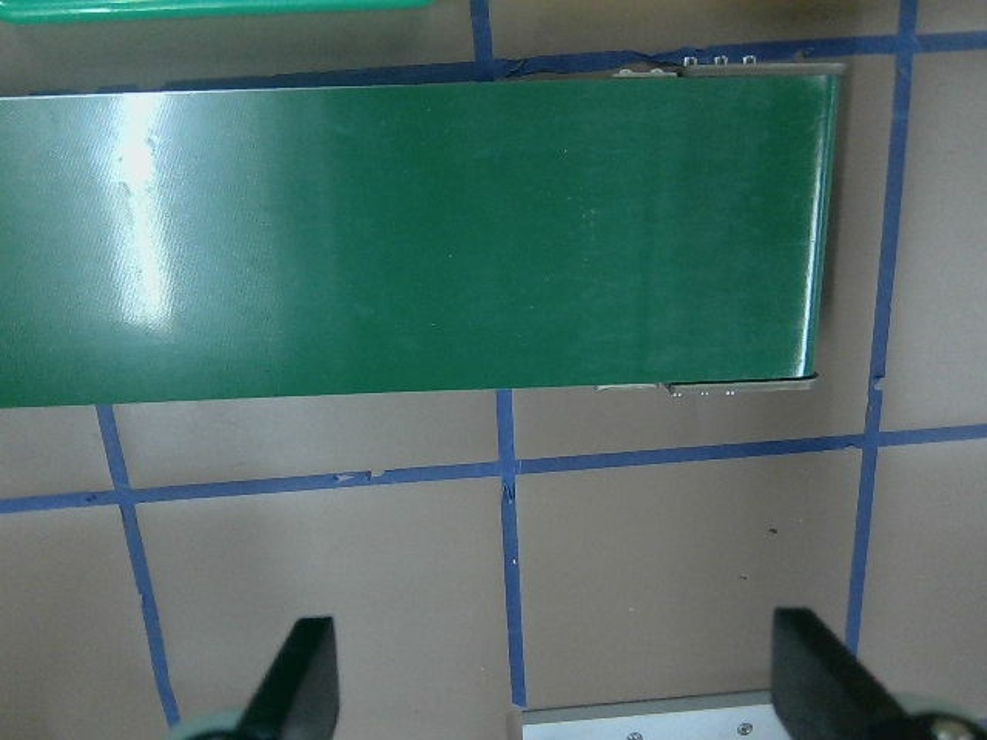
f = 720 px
* **range to the long dark green conveyor belt located at [571, 232] from gripper tips:** 23.2 cm
